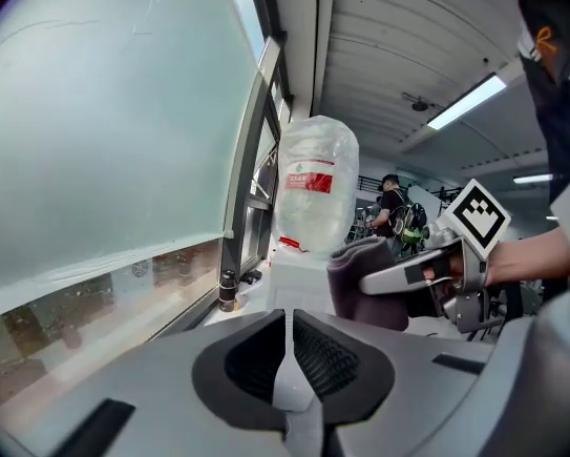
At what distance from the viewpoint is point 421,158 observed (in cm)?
264.9

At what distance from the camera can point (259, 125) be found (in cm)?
94.6

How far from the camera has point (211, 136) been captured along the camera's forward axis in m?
0.67

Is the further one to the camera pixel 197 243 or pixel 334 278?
pixel 197 243

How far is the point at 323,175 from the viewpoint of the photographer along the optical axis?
0.46 meters

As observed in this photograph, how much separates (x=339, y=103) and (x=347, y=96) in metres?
0.21

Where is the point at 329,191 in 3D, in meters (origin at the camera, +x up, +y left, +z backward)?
(0.113, -0.135, -0.471)

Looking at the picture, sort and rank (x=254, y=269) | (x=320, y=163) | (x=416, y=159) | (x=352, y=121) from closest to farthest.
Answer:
(x=320, y=163)
(x=254, y=269)
(x=352, y=121)
(x=416, y=159)

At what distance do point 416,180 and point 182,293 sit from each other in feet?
17.42

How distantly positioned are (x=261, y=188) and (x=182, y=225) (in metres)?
1.33

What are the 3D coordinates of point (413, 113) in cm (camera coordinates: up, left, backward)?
(176.6, -194.6, -171.0)

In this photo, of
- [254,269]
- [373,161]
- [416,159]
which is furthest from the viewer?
[373,161]

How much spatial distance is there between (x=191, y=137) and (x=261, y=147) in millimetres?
1142

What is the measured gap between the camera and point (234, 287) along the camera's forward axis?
846 millimetres

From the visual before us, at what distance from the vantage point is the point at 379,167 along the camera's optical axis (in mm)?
3687

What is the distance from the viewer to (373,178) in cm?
374.2

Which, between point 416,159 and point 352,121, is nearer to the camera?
point 352,121

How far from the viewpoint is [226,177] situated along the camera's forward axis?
0.94m

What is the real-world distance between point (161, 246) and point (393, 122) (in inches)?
131.24

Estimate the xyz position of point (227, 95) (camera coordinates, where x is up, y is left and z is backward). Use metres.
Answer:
(0.712, 0.310, -0.678)

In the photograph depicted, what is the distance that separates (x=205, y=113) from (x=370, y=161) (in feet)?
13.96

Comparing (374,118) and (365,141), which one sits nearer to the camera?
(374,118)

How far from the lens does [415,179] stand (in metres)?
3.54
